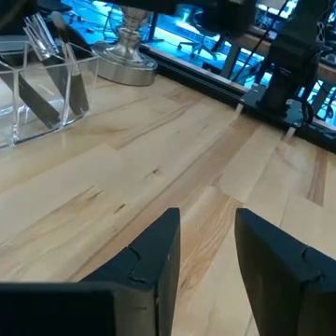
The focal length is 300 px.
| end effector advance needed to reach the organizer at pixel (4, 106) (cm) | 27 |
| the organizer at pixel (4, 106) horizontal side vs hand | left |
